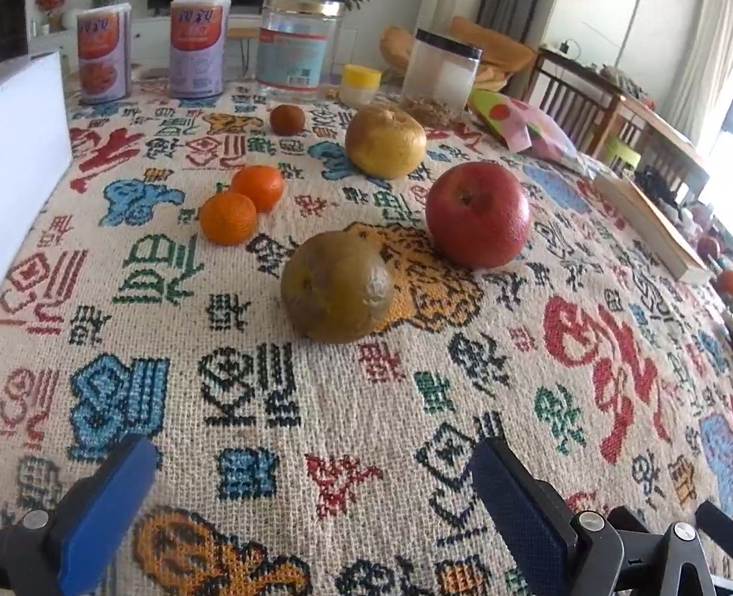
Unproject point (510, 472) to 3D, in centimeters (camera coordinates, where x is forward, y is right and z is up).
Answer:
(8.8, 3.9, -4.4)

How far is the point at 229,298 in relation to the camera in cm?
18.0

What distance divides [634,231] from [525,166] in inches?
7.05

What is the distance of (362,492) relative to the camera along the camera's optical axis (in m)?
0.133

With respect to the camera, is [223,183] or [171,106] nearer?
[223,183]

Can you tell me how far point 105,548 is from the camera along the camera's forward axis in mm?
58

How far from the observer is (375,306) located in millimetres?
157

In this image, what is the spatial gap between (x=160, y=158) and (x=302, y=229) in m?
0.141

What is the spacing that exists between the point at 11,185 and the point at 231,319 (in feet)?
0.555

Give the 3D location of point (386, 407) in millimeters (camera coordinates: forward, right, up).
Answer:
(160, 9, -47)

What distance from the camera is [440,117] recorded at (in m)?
0.442

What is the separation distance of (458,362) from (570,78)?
242.5 cm

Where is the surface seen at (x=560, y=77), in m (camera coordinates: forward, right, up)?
(1.844, 1.219, 1.339)

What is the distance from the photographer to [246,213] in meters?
0.200

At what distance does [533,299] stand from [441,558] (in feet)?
0.576

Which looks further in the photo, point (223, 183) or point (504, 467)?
point (223, 183)

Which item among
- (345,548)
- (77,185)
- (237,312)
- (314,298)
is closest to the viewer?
(345,548)

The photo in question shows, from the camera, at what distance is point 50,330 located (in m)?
0.137

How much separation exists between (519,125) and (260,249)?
398 mm

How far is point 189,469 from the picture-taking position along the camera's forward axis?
11.9cm

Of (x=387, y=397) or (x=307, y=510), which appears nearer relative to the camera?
(x=307, y=510)

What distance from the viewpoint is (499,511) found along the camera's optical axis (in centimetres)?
8.9

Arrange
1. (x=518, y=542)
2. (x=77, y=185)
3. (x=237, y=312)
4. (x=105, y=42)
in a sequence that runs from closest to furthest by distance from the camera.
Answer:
(x=518, y=542) → (x=237, y=312) → (x=77, y=185) → (x=105, y=42)
